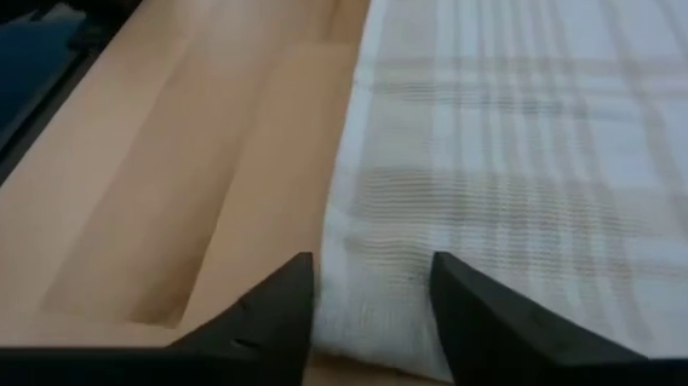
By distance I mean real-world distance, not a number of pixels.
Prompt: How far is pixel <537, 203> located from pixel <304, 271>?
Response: 2.7 in

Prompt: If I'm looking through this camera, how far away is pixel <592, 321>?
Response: 3.7 in

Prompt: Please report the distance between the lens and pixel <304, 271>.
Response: 3.6 in

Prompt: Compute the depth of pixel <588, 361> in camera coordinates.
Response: 2.2 in

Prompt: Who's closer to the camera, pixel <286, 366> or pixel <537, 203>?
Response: pixel <286, 366>

